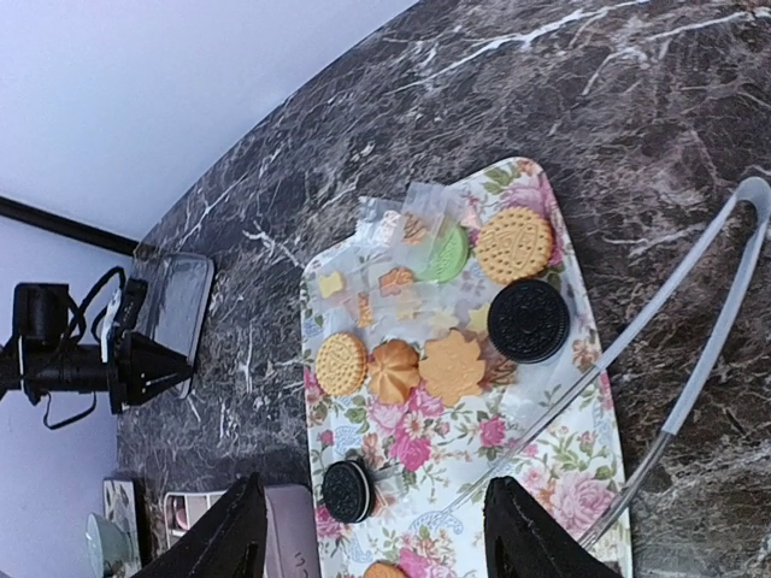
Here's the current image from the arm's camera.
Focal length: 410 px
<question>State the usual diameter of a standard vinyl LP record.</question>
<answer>About 12 inches (30 cm)</answer>
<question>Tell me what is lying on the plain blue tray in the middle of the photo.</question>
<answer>The tray in the middle isn't plain blue but white with a floral pattern, and it holds cookies and cookie-shaped pieces.</answer>
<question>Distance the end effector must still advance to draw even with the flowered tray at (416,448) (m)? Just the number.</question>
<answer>0.119</answer>
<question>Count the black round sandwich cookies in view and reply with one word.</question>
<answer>Two</answer>
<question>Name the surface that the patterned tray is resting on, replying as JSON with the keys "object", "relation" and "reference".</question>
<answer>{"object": "patterned tray", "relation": "on", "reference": "dark marbled countertop"}</answer>
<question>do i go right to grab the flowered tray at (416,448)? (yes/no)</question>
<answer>yes</answer>
